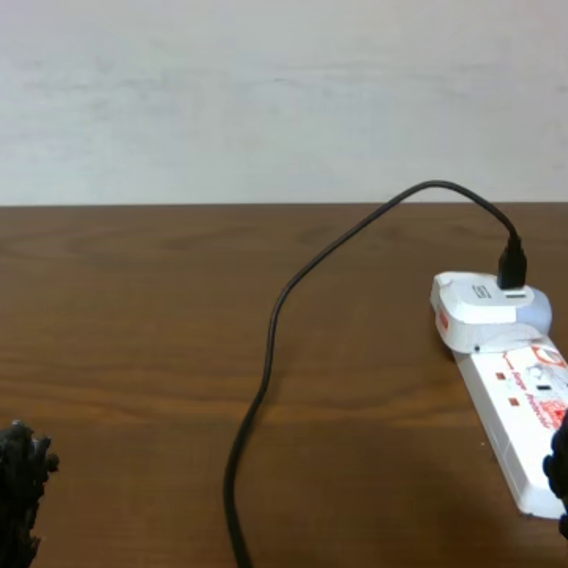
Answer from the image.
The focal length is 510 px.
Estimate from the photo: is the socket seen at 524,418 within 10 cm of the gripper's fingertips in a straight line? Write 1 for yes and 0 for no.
0

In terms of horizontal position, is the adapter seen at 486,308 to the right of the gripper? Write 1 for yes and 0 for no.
1

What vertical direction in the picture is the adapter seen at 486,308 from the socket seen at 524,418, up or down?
up

